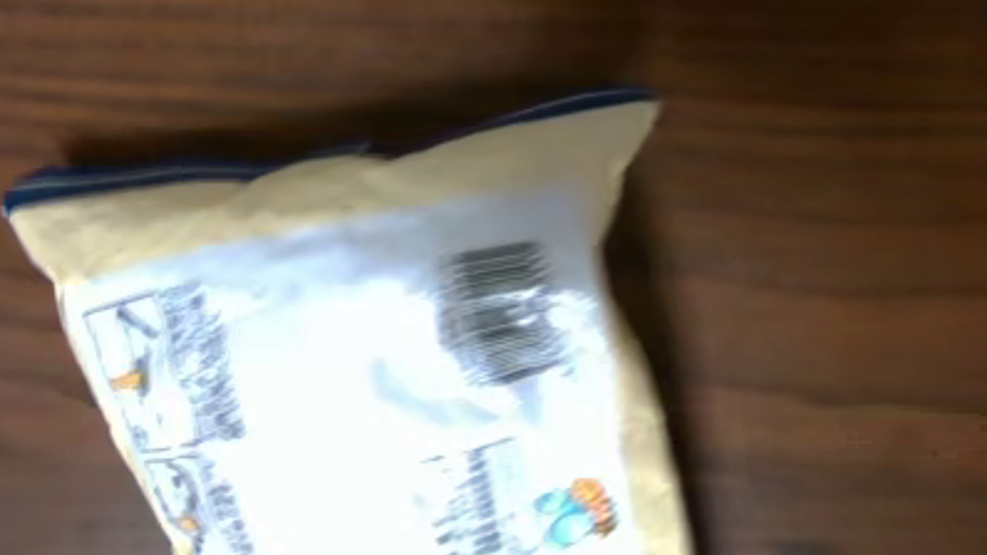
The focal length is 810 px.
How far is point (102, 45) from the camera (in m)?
0.18
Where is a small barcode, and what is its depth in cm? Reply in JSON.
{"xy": [504, 343], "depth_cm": 15.1}
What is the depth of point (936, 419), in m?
0.19
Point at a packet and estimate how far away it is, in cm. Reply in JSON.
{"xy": [355, 348], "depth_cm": 15.2}
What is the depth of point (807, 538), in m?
0.19
